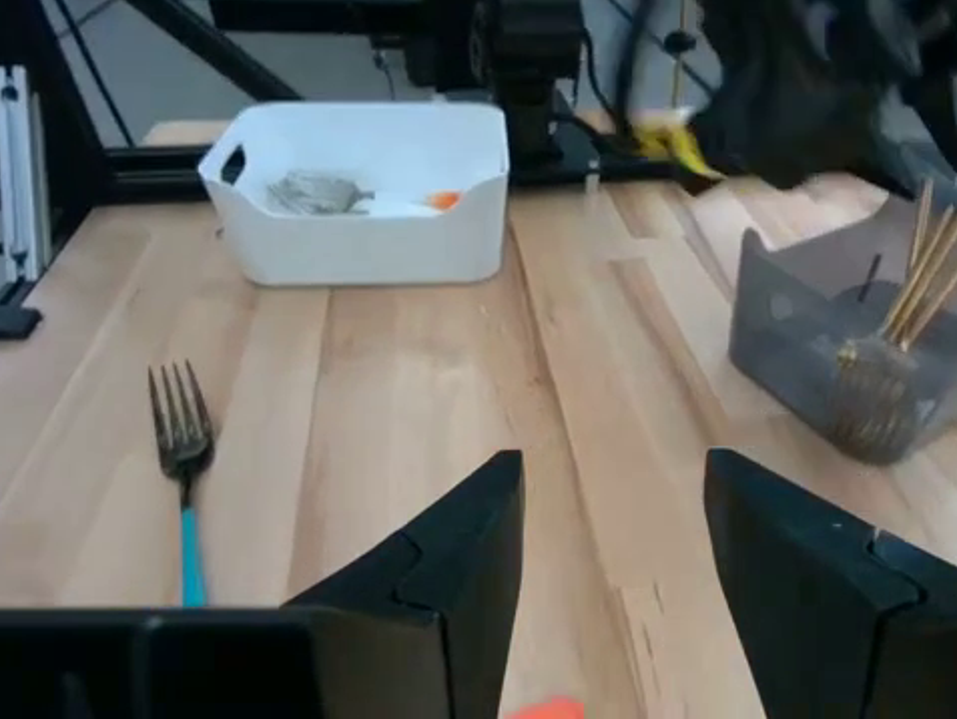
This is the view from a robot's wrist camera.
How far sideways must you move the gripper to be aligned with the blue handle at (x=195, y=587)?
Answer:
left 0.166 m
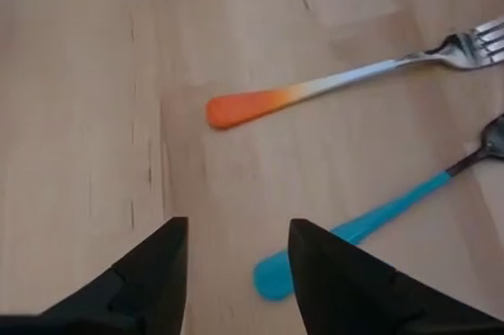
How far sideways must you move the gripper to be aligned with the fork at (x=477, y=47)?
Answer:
right 0.120 m
